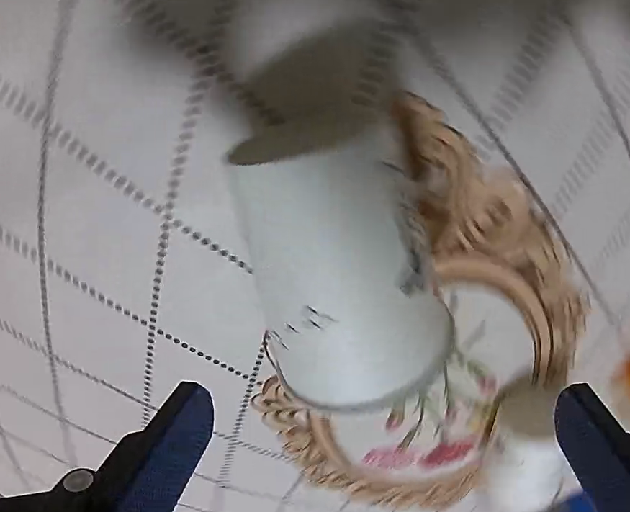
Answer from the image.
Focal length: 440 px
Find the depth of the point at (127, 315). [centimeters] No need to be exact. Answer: 22cm.
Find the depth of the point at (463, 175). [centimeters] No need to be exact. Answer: 20cm.
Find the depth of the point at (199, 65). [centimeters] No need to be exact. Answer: 16cm.
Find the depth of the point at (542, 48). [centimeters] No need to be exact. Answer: 16cm.
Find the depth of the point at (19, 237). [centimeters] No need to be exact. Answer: 19cm.
